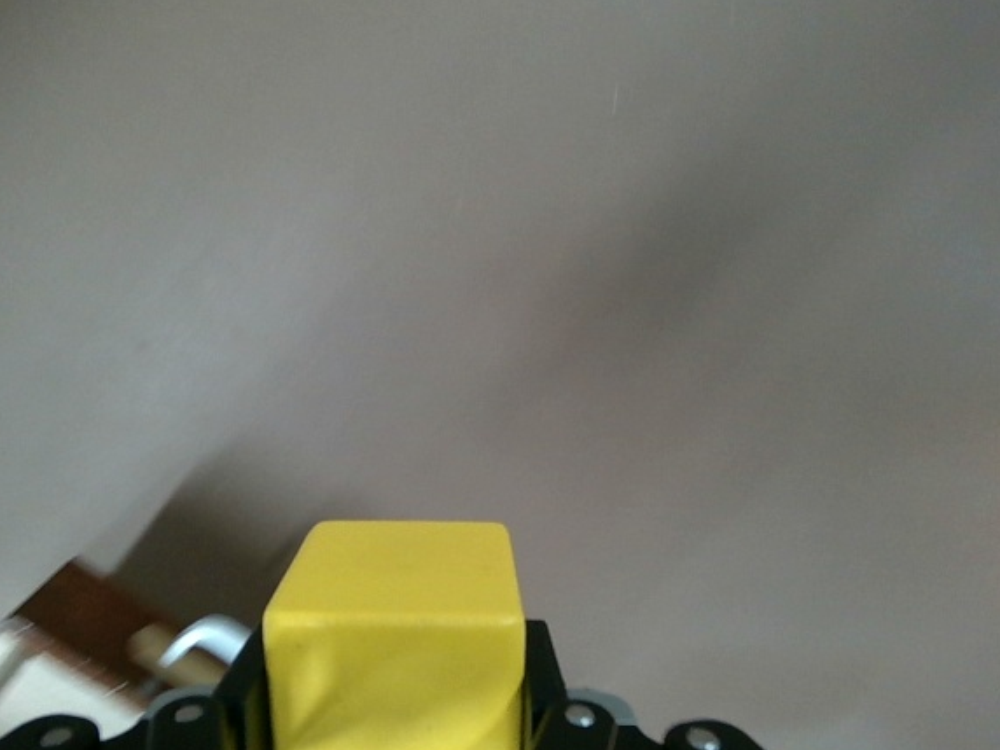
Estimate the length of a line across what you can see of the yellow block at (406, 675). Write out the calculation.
Real size ≈ 4.8 cm
Opposite edges: (270, 675), (521, 675)
Apparent size = 521 − 270 = 251 px
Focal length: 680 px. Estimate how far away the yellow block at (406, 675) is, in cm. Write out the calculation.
Depth = focal length × real size / apparent size = 680 × 4.8 / 251 = 13.0 cm
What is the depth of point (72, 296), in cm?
48.4
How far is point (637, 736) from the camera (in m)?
0.115
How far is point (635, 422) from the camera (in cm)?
52.7
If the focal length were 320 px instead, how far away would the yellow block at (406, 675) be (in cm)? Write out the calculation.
Depth = focal length × real size / apparent size = 320 × 4.8 / 251 = 6.1 cm
